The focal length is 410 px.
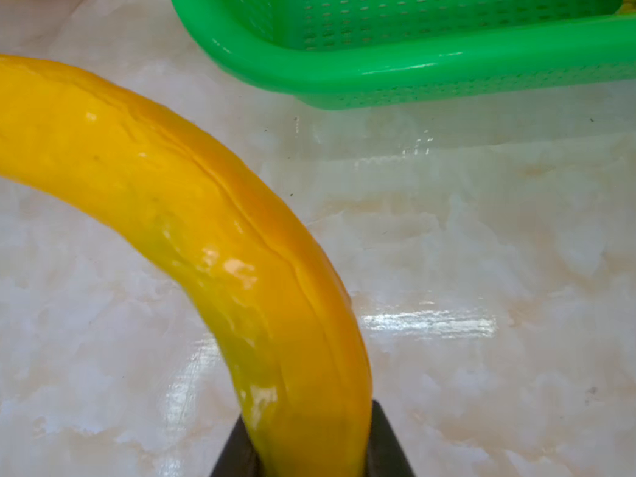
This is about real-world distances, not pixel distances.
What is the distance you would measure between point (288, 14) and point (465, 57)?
14.8cm

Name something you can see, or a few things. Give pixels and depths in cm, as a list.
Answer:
- yellow banana [131,183]: 6.9 cm

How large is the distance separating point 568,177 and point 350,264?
131 mm

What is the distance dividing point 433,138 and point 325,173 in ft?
0.219

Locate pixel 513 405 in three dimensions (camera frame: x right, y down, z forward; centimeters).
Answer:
(9.8, 7.7, 21.8)

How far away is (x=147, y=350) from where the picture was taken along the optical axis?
0.227 meters

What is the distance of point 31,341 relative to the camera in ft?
0.755

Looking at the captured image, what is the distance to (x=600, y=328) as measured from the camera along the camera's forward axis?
222 mm

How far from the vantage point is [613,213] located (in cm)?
23.1

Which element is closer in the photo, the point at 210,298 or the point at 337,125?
the point at 210,298

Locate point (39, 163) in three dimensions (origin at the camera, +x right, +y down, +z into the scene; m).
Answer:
(-0.050, -0.013, 0.071)

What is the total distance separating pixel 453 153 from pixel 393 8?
0.313 feet

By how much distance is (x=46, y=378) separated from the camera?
227 millimetres

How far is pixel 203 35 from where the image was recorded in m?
0.151

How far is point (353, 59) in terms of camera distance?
14.5 centimetres

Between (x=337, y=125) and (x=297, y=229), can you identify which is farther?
(x=337, y=125)

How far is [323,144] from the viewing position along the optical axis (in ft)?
0.794

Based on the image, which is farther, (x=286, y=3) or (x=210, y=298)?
(x=286, y=3)
